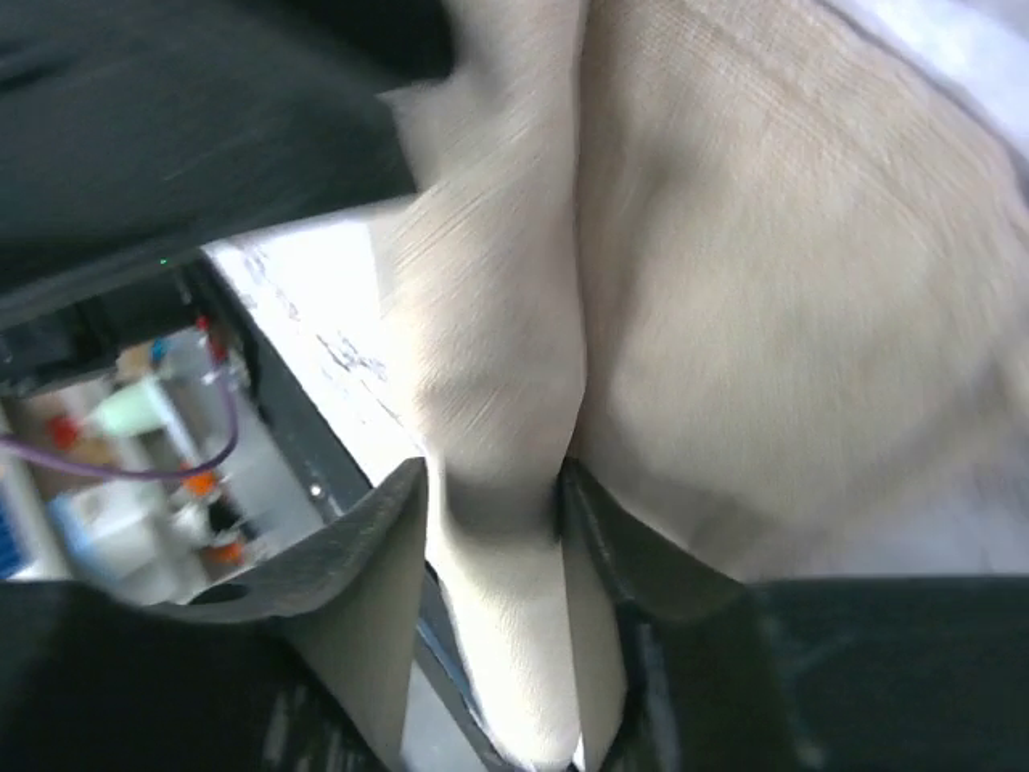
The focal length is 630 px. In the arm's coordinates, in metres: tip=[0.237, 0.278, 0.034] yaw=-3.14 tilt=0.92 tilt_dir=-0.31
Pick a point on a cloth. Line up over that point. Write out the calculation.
Cloth: at (705, 258)
Where the gripper would land: (568, 431)
Gap right in the image ≈ 0.033 m
Gap up in the image ≈ 0.059 m
Image right, in the arm's axes = (cos(yaw), sin(yaw)) = (cos(-3.14), sin(-3.14)) = (-1.000, -0.002)
Image up, in the arm's axes = (-sin(yaw), cos(yaw)) = (0.002, -1.000)
Move = gap right * image right + gap up * image up = 0.033 * (-1.000, -0.002) + 0.059 * (0.002, -1.000) = (-0.033, -0.059) m
Goal = tip + move = (0.237, 0.278) + (-0.033, -0.059) = (0.204, 0.219) m
Distance to move = sqrt((-0.033)^2 + (-0.059)^2) = 0.068 m
Lined up already (within 0.02 m)? 0.068 >= 0.02, so no
